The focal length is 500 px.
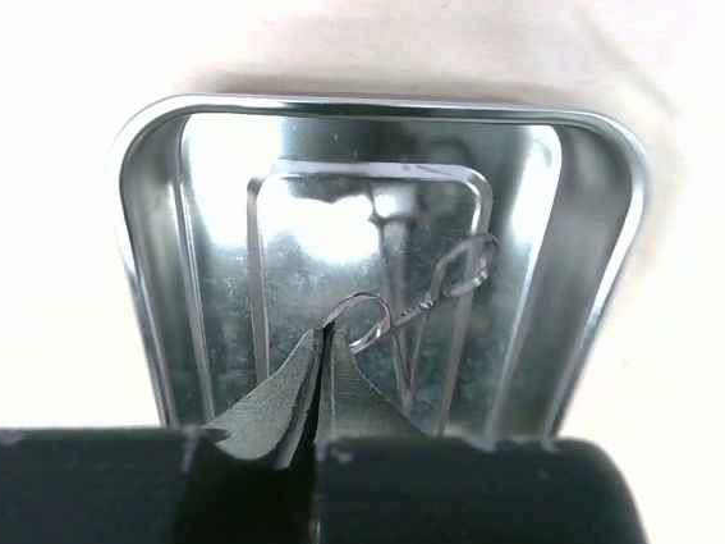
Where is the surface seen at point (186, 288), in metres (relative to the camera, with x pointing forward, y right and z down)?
(0.207, -0.073, 0.007)

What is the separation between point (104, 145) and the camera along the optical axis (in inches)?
7.04

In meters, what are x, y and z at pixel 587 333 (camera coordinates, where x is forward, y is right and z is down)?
(0.177, 0.079, 0.021)

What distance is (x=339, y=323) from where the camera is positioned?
22.2cm

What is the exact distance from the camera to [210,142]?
0.180 meters

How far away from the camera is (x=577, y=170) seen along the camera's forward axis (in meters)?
0.182

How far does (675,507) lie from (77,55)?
37.9cm

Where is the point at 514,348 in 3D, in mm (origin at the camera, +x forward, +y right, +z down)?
(232, 70, 35)

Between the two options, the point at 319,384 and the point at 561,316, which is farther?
the point at 561,316

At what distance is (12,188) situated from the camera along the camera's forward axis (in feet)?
0.608

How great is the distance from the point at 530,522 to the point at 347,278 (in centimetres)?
18.3

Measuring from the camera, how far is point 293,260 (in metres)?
0.206

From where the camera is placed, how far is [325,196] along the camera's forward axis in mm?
193

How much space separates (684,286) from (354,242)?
145 mm

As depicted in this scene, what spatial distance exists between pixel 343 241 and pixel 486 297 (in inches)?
2.67

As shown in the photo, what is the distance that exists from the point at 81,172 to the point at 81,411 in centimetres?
12.8

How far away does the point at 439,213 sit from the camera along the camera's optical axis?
19.8 centimetres

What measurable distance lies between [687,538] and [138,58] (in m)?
0.398

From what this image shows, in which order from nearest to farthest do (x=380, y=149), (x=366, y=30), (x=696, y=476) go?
(x=366, y=30), (x=380, y=149), (x=696, y=476)

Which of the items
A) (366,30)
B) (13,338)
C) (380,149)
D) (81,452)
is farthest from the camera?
(13,338)

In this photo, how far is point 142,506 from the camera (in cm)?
2.9

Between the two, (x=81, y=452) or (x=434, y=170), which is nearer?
(x=81, y=452)

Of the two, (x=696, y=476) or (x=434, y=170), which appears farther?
(x=696, y=476)
